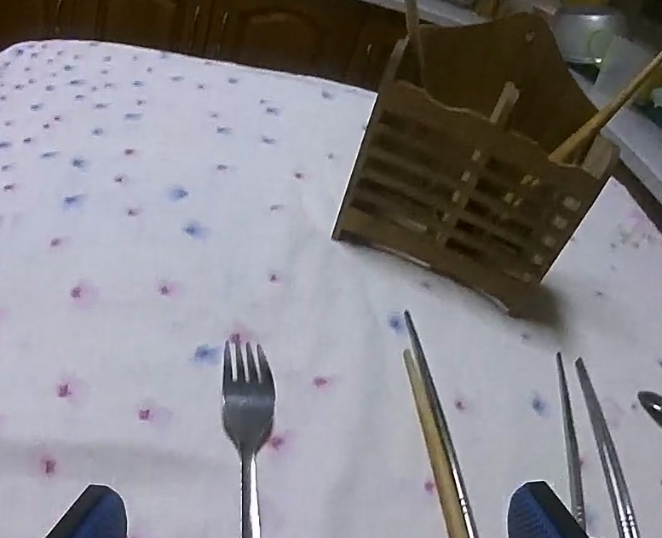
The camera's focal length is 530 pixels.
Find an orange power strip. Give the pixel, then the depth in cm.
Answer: There isn't an orange power strip in this view.
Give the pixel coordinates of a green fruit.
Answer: I can't tell, because I don't see any green fruit.
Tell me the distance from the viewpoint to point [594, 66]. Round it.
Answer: Close to 118 centimeters.
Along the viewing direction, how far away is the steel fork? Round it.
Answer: 19 centimeters.
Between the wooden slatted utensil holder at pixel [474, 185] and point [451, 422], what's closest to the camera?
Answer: Pretty sure it's point [451, 422].
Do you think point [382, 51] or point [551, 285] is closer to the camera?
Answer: Point [551, 285] sits closer.
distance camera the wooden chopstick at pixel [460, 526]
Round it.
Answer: 21 centimeters.
